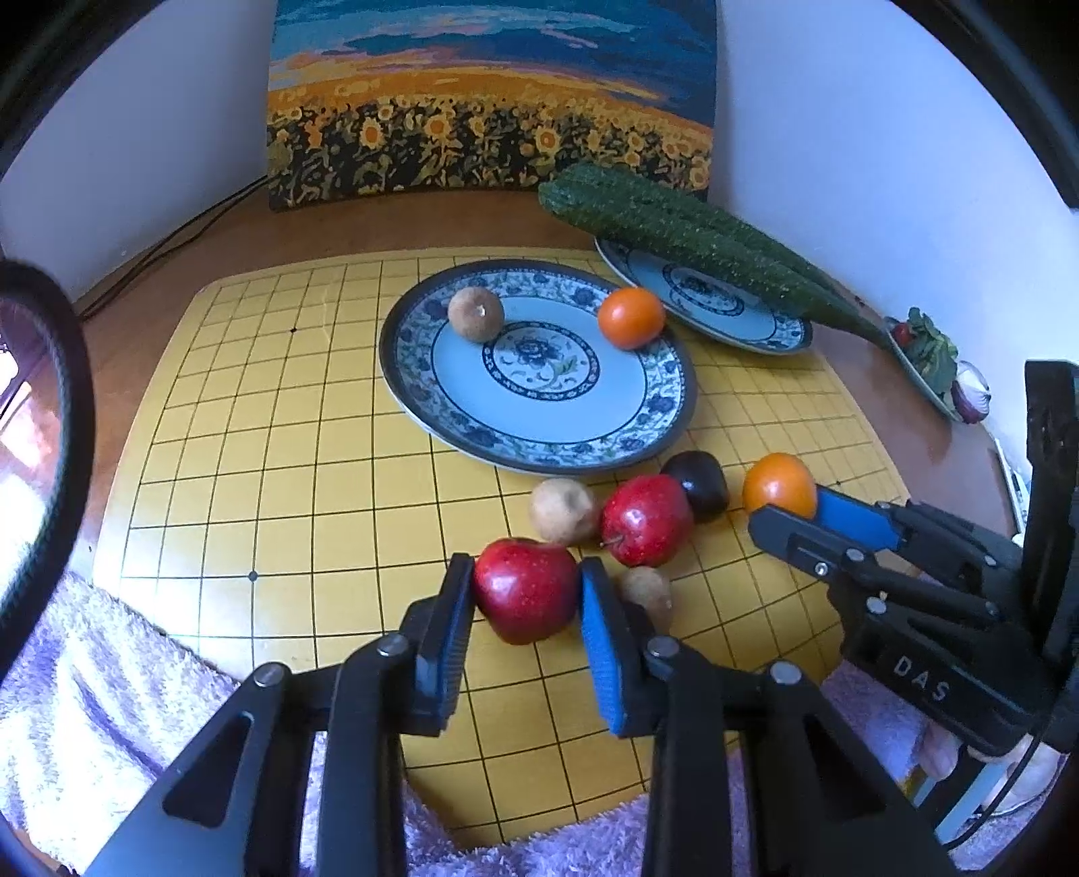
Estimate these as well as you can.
Do you think the orange at (631,315) or the red apple at (526,583) is closer to the camera?
The red apple.
What's the camera's distance to the blue-patterned plate at (548,397)?
0.177 metres.
How wide must the gripper open to fit around the orange at (631,315)?
0.030 metres.
how far away is the red apple at (526,583) from the blue-patterned plate at (548,397)
0.096 metres.
